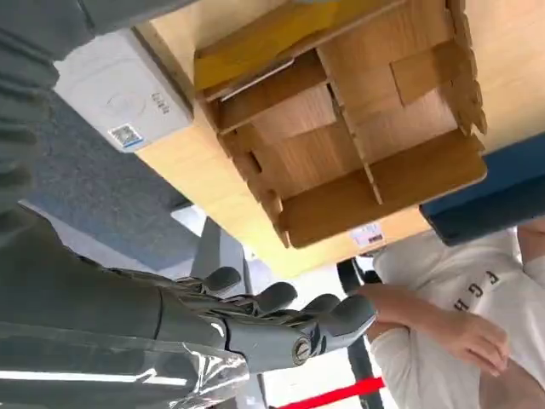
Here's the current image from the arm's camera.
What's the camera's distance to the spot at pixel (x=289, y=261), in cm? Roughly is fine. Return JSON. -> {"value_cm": 67}
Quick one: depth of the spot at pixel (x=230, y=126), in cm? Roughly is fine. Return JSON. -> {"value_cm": 30}
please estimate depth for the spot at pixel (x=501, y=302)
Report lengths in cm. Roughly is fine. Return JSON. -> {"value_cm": 73}
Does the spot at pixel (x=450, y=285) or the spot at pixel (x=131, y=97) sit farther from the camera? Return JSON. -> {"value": "spot at pixel (x=450, y=285)"}
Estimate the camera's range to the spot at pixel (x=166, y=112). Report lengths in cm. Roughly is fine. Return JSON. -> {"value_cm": 34}
